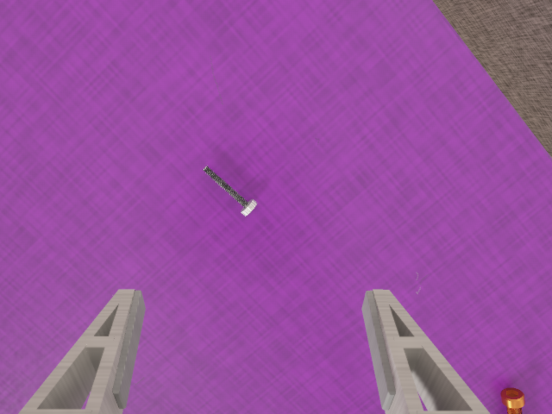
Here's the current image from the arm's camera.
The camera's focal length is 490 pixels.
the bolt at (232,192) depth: 25.2 cm
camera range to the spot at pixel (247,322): 27.7 cm
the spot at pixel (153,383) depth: 28.2 cm
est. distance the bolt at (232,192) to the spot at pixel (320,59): 8.1 cm
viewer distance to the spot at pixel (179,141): 25.0 cm
